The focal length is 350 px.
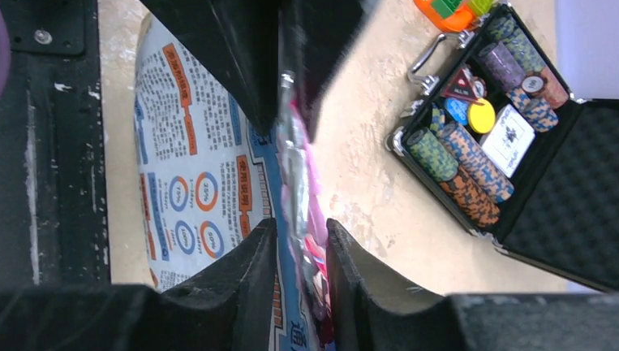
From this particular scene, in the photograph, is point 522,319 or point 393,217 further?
point 393,217

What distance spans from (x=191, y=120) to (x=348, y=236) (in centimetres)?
13.8

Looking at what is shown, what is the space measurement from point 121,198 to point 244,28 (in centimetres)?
32.8

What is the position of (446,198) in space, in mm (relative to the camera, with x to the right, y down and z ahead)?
(187, 32, 483)

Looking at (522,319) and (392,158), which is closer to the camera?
(522,319)

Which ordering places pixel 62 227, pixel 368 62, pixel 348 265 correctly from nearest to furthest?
1. pixel 348 265
2. pixel 62 227
3. pixel 368 62

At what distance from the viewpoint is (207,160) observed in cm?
20.8

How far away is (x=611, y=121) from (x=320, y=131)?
1.466 ft

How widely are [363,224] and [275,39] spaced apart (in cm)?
37.6

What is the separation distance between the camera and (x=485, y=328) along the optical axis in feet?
0.10

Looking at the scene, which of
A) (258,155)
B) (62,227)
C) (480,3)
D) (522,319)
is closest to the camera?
(522,319)

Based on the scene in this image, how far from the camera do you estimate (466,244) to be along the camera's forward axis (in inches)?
21.08

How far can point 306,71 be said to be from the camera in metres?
0.10

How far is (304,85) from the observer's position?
0.11 meters

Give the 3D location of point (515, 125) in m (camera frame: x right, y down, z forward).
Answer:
(0.313, -0.076, 0.538)

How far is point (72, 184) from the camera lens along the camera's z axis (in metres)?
0.35

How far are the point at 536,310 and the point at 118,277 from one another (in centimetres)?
41.4

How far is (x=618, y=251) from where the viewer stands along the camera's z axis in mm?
420

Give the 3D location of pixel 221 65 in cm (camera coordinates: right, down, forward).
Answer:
(-2.8, -3.4, 11.1)

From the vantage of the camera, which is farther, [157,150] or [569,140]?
[569,140]

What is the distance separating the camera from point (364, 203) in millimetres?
475

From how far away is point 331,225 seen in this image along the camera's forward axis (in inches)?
5.30

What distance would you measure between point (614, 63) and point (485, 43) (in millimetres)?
230
